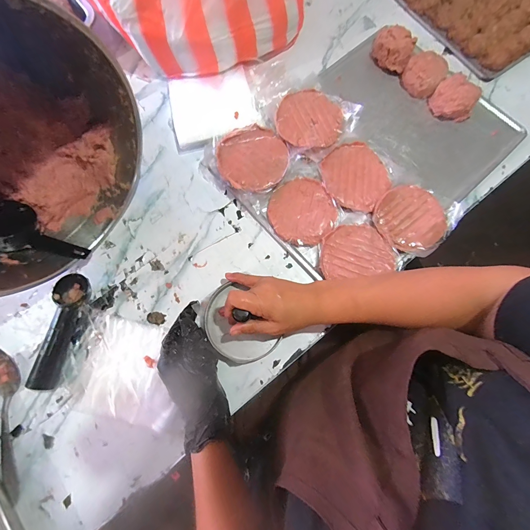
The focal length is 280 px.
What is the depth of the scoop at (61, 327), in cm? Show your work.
Endpoints: (80, 273), (45, 390)
Real size ≈ 17.1 cm
Size in pixels = √((80 - 45)² + (390 - 273)²) = 122 px
Depth = focal length · real size / size in pixels = 280 · 17.1 / 122 = 39.2 cm
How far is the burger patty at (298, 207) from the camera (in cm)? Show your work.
Endpoints: (266, 212), (337, 212)
Real size ≈ 11.2 cm
Size in pixels = 337 - 266 = 71 px
Depth = focal length · real size / size in pixels = 280 · 11.2 / 71 = 44.2 cm
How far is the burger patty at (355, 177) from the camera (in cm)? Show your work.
Endpoints: (323, 157), (372, 210)
Real size ≈ 11.5 cm
Size in pixels = √((372 - 323)² + (210 - 157)²) = 72 px
Depth = focal length · real size / size in pixels = 280 · 11.5 / 72 = 44.7 cm
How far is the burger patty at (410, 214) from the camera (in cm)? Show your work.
Endpoints: (372, 219), (446, 219)
Real size ≈ 11.5 cm
Size in pixels = 446 - 372 = 74 px
Depth = focal length · real size / size in pixels = 280 · 11.5 / 74 = 43.5 cm
